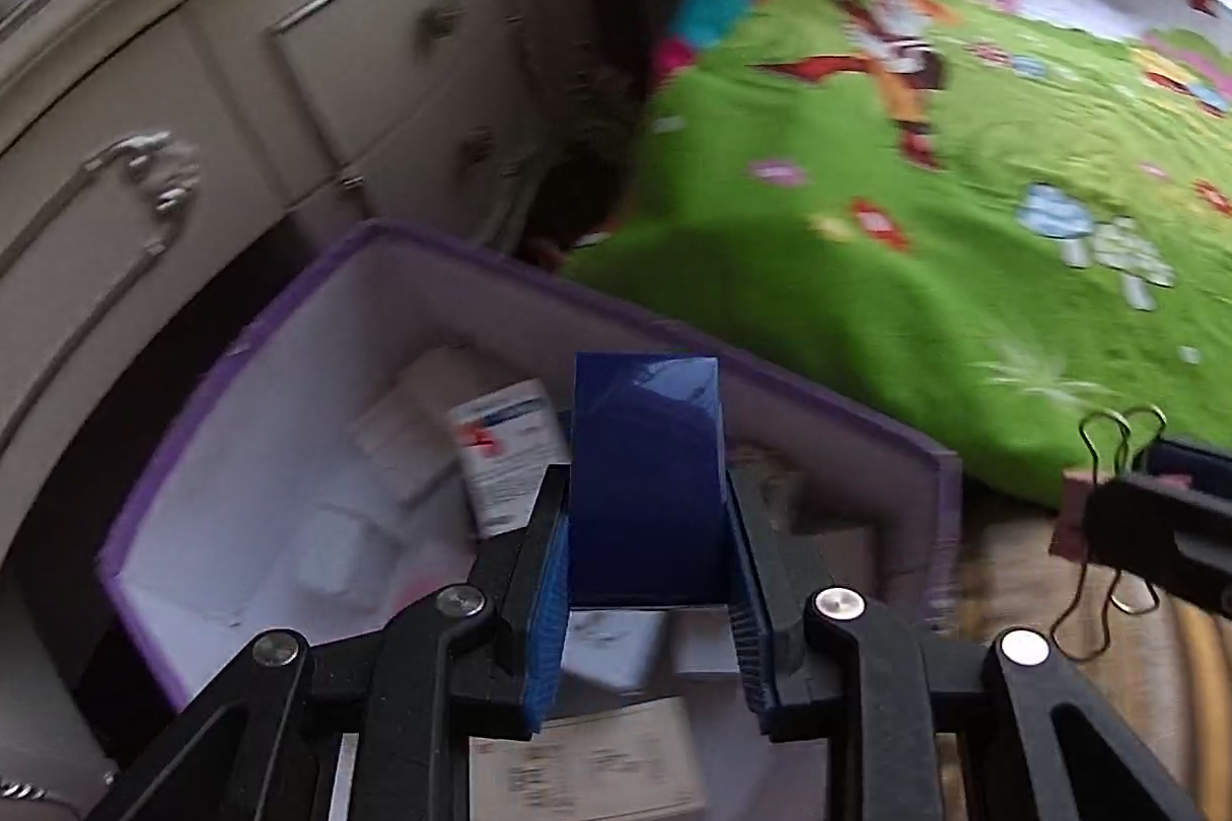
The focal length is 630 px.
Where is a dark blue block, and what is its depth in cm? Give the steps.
Pixel: (646, 417)
Edge pixels: (647, 355), (650, 605)
Size in pixels = √((650 − 647)² + (605 − 355)²) = 250 px
Actual size ≈ 4.6 cm
Depth = focal length × actual size ÷ size in pixels = 630 × 4.6 ÷ 250 = 11.6 cm
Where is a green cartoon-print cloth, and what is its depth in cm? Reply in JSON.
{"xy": [967, 165], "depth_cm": 30.6}
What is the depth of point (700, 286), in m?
0.25
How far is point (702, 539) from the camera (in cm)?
10.5
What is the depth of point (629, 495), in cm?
10.7
